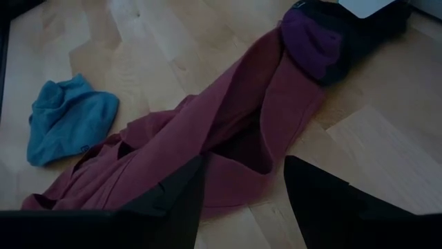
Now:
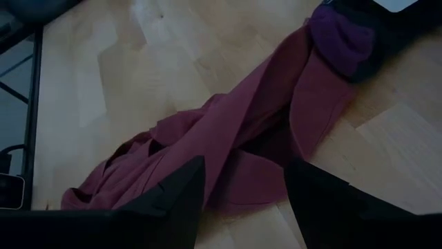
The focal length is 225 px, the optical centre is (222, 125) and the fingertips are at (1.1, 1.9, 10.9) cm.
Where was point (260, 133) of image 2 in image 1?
[231, 135]
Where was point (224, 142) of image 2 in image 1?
[192, 145]
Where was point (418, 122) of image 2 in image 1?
[383, 125]
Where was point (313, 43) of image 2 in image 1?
[284, 45]
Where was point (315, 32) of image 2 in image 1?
[286, 34]
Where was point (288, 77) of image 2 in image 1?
[259, 79]
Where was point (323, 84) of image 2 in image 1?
[294, 86]
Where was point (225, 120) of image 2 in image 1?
[194, 123]
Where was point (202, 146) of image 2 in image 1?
[172, 149]
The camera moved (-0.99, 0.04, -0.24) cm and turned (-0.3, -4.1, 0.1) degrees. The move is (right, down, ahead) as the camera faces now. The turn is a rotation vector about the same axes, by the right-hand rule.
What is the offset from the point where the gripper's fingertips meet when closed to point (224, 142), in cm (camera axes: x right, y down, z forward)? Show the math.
In image 1: (192, 145)
Lens distortion: small
Corrected for the turn = (192, 145) rotated by (0.3, 4.1, -0.1) degrees = (208, 144)
Parallax in x = 208 - 224 = -16 px
Pixels from centre = 208 - 222 = -14 px
Depth = (focal length × move right - pixels from centre × move ahead) / parallax = (225 × (-0.99) - (-14) × (-0.24)) / (-16) = (-222.75 - 3.36) / (-16) = -226.11 / (-16) = 14.1 cm
Right of the camera = (x - centre x) × depth / focal length = (224 - 222) × 14.1 / 225 = 0.1 cm
Down from the camera = (y - centre y) × depth / focal length = (142 - 125) × 14.1 / 225 = 1.1 cm
Offset = (right, down, depth) - fingertips = (0.1, 1.1, 14.1) - (1.1, 1.9, 10.9) = (-1.0, -0.8, 3.2) cm
If I closed now, would that point be between the fingertips? no
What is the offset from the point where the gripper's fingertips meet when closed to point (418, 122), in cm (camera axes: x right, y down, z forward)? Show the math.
In image 1: (383, 125)
Lens distortion: small
Corrected for the turn = (383, 125) rotated by (0.3, 4.1, -0.1) degrees = (409, 123)
Parallax in x = 409 - 418 = -9 px, too small to triangulate
Estimated depth ≈ 17.0 cm
Right of the camera ≈ 15.0 cm
Down from the camera ≈ -0.2 cm
Offset = (right, down, depth) - fingertips = (15.0, -0.2, 17.0) - (1.1, 1.9, 10.9) = (13.9, -2.1, 6.1) cm
If I closed now, would that point be between the fingertips? no
